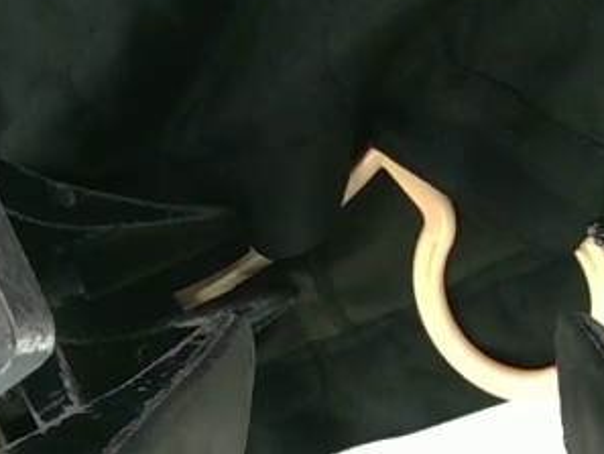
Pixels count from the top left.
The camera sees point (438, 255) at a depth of 25.5 centimeters.
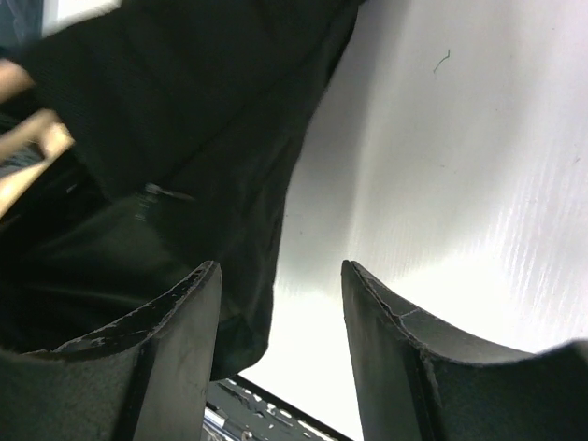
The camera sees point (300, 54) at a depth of 21.0 centimeters.
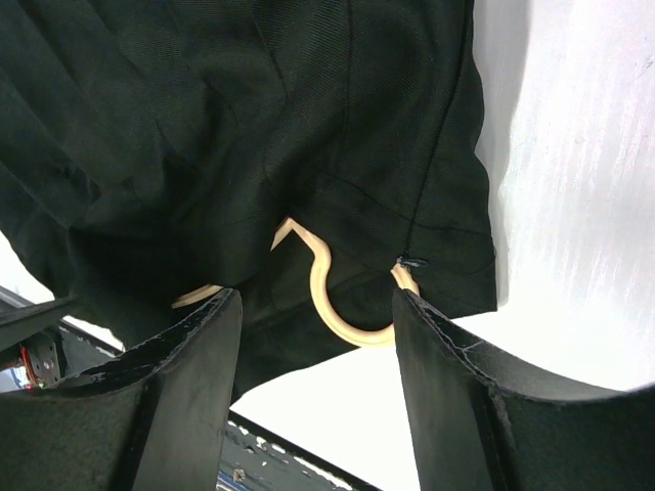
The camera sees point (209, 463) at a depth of 10.4 centimeters.
